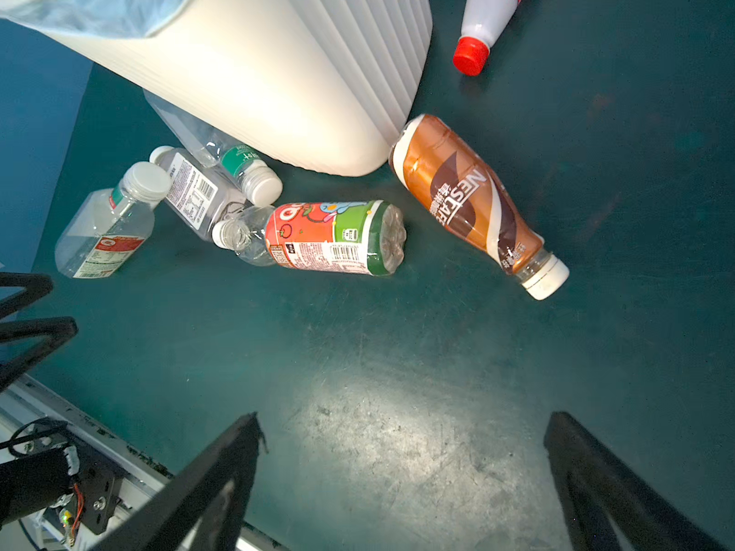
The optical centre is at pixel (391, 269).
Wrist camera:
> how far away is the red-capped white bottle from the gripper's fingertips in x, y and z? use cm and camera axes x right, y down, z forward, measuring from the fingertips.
(7.4, -22.8, 18.2)
